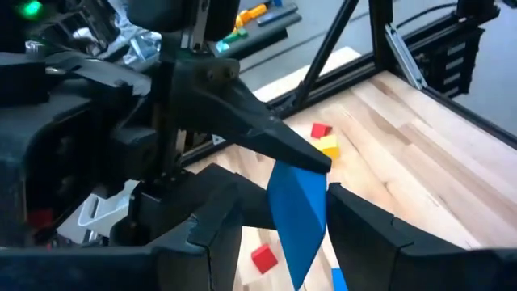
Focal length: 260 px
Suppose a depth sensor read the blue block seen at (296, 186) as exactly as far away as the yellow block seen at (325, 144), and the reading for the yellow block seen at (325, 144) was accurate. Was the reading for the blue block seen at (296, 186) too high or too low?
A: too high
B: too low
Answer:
A
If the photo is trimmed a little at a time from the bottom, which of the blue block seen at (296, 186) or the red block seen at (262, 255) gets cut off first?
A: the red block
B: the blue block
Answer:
A
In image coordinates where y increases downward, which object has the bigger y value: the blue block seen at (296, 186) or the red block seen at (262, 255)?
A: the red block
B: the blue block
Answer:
A
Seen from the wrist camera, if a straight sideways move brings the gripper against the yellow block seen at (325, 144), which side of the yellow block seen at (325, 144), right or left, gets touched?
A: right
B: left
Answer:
B
